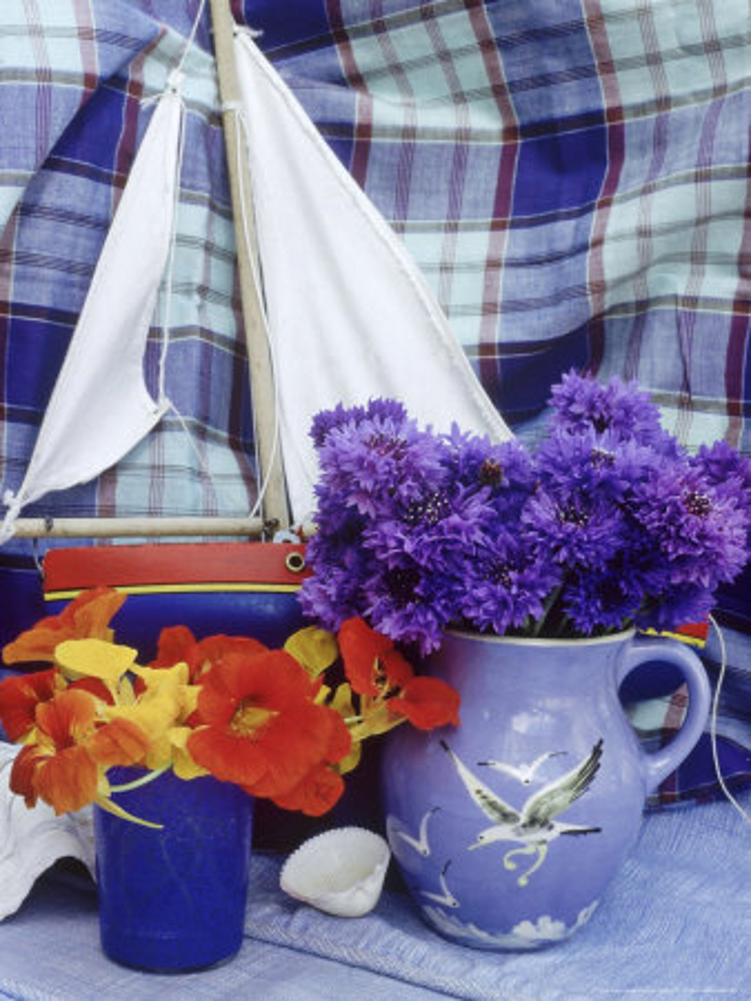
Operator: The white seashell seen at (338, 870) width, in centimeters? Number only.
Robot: 4.2
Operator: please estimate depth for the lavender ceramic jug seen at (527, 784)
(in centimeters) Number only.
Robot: 59.3
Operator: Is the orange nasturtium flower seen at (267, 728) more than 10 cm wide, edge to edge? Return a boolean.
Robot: False
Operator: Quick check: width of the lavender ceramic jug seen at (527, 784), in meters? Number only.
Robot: 0.122
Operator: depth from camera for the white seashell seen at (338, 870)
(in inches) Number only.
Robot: 25.4
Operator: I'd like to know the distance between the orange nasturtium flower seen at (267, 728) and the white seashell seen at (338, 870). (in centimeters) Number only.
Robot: 10.5
